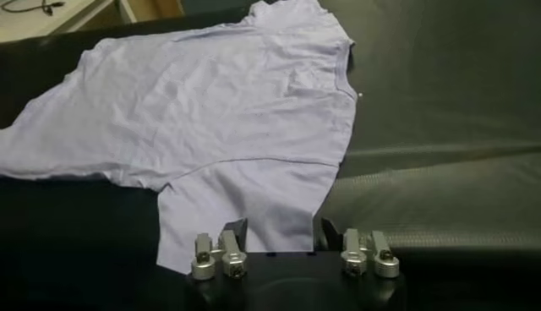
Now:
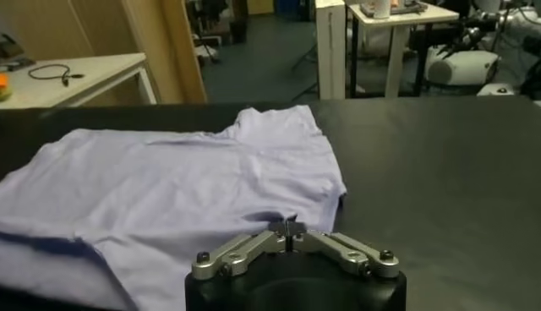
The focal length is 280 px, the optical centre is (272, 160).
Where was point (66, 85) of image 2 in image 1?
[50, 14]
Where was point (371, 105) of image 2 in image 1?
out of view
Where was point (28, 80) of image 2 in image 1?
[5, 15]
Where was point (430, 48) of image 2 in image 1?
out of view
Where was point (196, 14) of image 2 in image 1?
out of view
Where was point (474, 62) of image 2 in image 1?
out of view
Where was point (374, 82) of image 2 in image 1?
out of view
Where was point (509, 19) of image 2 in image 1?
out of view
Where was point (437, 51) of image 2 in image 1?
out of view
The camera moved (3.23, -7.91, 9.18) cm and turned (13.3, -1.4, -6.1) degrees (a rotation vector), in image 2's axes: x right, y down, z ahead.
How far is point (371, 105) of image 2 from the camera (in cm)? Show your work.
Same point in image 1: out of view, so can't triangulate
Depth ≈ 53.7 cm
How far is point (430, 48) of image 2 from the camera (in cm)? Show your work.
Same point in image 1: out of view, so can't triangulate
Depth ≈ 242.8 cm
